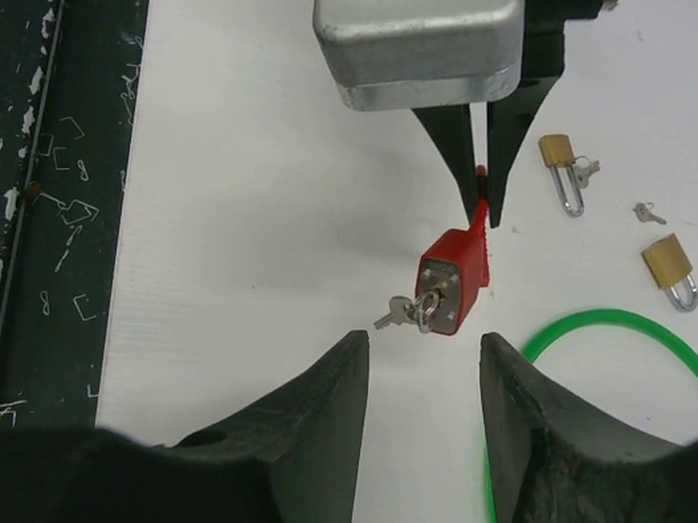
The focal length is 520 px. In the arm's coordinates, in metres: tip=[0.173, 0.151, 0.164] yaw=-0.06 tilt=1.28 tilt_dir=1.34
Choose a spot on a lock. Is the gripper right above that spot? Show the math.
Lock: pixel (666, 261)
Spot straight below the gripper: (282, 406)
Error right in the image ≈ 0.334 m
Error up in the image ≈ 0.147 m
Image right, in the arm's axes = (cos(yaw), sin(yaw)) = (cos(-0.06), sin(-0.06)) = (0.998, -0.060)
Image up, in the arm's axes = (-sin(yaw), cos(yaw)) = (0.060, 0.998)
Move = error right × image right + error up × image up = 0.334 × (0.998, -0.060) + 0.147 × (0.060, 0.998) = (0.342, 0.127) m
New position = tip + move = (0.173, 0.151) + (0.342, 0.127) = (0.515, 0.278) m
Distance to move = √(0.342² + 0.127²) = 0.365 m
Lined up (within 0.02 m)? 0.365 ≥ 0.02, so no
